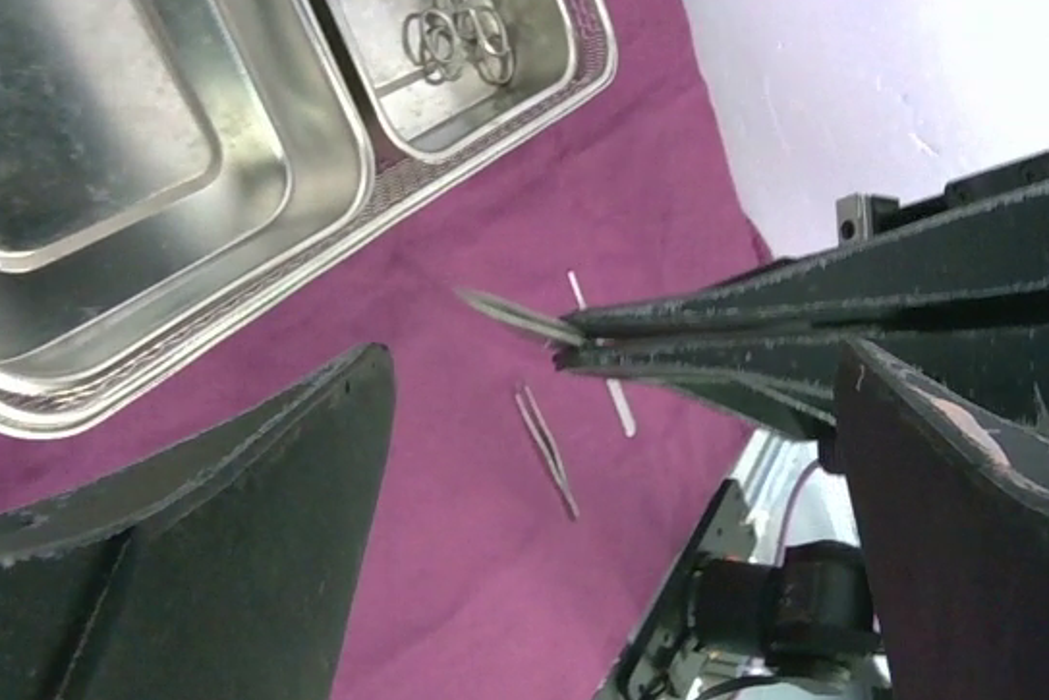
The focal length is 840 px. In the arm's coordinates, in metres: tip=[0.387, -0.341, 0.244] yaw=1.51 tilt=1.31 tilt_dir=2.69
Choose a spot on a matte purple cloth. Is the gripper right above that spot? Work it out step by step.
Matte purple cloth: at (507, 592)
Spot straight below the gripper: (156, 391)
Error right in the image ~ 0.235 m
Error up in the image ~ -0.092 m
Image right, in the arm's axes = (cos(yaw), sin(yaw)) = (cos(1.51), sin(1.51)) = (0.061, 0.998)
Image up, in the arm's axes = (-sin(yaw), cos(yaw)) = (-0.998, 0.061)
Move = error right * image right + error up * image up = 0.235 * (0.061, 0.998) + (-0.092) * (-0.998, 0.061) = (0.106, 0.229) m
New position = tip + move = (0.387, -0.341) + (0.106, 0.229) = (0.493, -0.112) m
Distance to move = sqrt(0.106**2 + 0.229**2) = 0.252 m
Lined up (within 0.02 m)? 0.252 >= 0.02, so no
